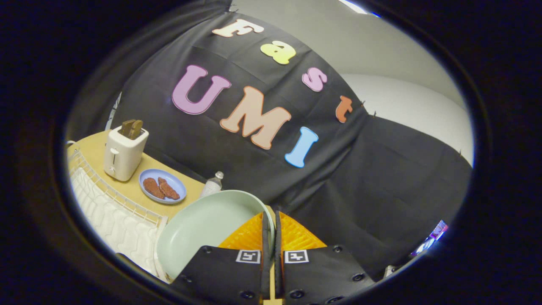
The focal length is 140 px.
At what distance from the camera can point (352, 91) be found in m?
1.078

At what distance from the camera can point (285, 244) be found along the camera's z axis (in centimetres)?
8.1

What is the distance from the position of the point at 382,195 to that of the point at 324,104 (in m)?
0.939

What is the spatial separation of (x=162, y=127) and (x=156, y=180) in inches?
14.65

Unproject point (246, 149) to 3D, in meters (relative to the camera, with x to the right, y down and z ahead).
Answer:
(-0.156, -0.055, 0.807)

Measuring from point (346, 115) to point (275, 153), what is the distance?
32.01 inches

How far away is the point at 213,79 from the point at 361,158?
130.2 centimetres

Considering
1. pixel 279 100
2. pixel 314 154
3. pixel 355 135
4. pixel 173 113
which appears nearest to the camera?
pixel 173 113

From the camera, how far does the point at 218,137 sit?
0.725m

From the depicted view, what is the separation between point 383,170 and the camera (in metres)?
0.868

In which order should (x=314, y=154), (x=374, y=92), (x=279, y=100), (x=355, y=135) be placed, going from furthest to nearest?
(x=374, y=92)
(x=355, y=135)
(x=314, y=154)
(x=279, y=100)

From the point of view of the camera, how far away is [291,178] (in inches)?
36.97

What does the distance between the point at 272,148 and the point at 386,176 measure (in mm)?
945

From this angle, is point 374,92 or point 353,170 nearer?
point 353,170

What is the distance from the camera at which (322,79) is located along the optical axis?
915 mm

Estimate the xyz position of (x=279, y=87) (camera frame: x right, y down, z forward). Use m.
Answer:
(0.043, -0.528, 0.800)

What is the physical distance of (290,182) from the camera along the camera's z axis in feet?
3.057

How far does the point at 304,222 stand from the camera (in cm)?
99.2

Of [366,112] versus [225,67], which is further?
[366,112]

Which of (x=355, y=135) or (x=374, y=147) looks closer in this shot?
(x=374, y=147)

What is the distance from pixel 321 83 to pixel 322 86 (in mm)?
27

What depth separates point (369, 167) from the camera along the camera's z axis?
960 mm

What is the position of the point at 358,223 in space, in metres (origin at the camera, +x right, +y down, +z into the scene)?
(0.645, 0.562, 0.785)
